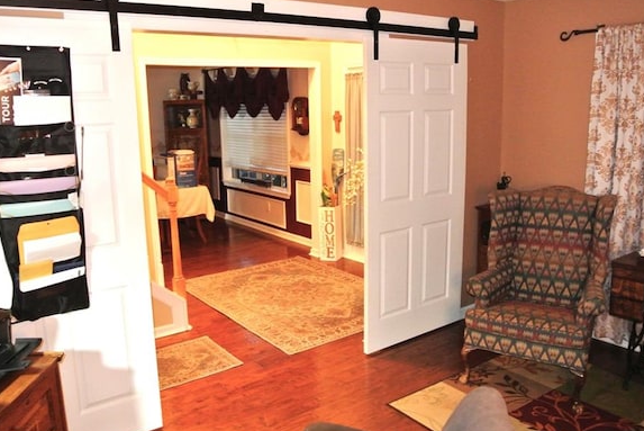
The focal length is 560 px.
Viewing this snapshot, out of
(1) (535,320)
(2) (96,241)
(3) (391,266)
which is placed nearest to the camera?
(2) (96,241)

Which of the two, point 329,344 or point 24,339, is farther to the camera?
point 329,344

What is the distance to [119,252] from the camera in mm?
2725

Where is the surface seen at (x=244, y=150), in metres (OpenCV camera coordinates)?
(-1.11, -0.93, 8.03)

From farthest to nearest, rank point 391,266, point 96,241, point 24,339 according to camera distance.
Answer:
point 391,266, point 96,241, point 24,339

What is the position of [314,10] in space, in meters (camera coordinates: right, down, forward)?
(-0.05, -1.17, 3.21)

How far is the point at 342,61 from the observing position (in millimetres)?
6066

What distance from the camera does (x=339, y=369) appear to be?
367 centimetres

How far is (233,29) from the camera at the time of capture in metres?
2.94

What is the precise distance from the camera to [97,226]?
2.65 metres

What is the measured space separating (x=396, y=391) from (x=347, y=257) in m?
3.04

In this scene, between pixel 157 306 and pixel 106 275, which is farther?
pixel 157 306

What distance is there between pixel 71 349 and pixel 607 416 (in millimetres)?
2816

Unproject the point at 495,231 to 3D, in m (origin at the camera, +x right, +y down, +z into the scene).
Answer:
(1.15, 0.10, 3.74)

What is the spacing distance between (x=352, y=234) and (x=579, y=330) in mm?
3366

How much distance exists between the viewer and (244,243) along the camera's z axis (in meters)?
7.12

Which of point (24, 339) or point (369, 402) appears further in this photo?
point (369, 402)

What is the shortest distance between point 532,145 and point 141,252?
3018mm

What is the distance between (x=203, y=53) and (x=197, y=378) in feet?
9.45

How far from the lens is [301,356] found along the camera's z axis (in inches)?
153

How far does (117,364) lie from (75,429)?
36 centimetres

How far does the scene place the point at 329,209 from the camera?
6.23 m

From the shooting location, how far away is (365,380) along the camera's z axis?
3.52 m
